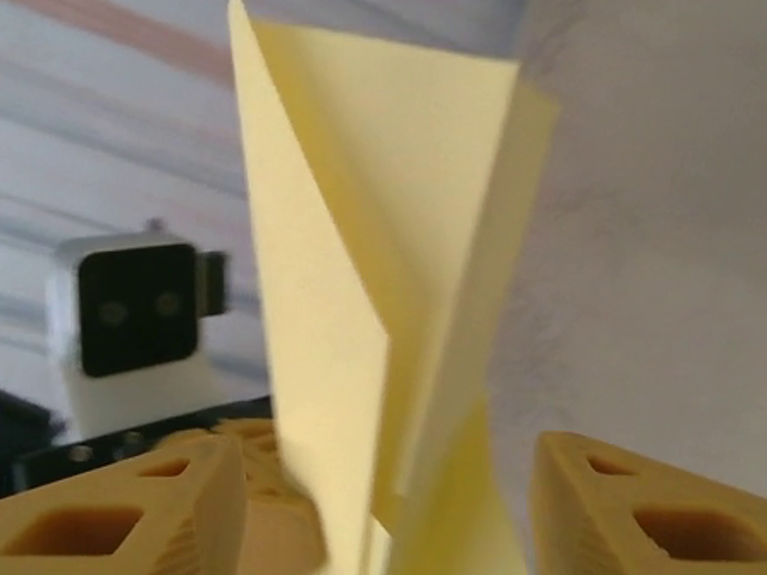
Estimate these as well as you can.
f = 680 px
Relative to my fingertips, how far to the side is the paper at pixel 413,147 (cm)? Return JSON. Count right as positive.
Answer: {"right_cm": 0.5}
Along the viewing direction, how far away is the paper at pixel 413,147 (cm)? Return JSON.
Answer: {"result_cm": 14.1}
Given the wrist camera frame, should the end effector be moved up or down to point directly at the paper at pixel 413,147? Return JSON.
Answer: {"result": "up"}
